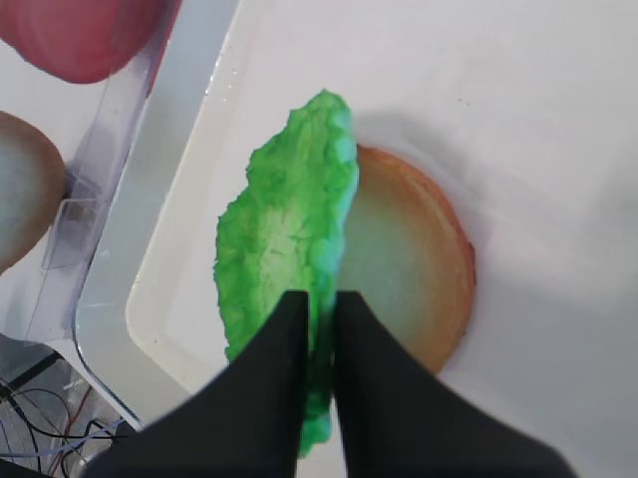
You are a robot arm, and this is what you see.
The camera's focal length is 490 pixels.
Q: How far from the spot at (479, 350) is the tray near (160, 300)? (in centimetres) Tell me briefly. Write "none" for anything that's not in the picture.
A: About 16.4 centimetres, straight-line.
Q: Which is nearer to us in this shot, the spot at (469, 150) or the lettuce? Tell me briefly. Write "none" for anything that's not in the picture.
A: The lettuce, by the look of it.
Q: Calculate the distance from the spot at (523, 326) to the spot at (148, 386). (in centimetres) Tell me briefly.
A: Best guess: 18.3 centimetres.
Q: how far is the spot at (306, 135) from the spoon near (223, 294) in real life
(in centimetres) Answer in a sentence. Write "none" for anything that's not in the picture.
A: none
Q: What distance is the spot at (466, 302) from the camera at? (in centimetres) Answer in a sentence.
A: Its depth is about 17.7 centimetres.
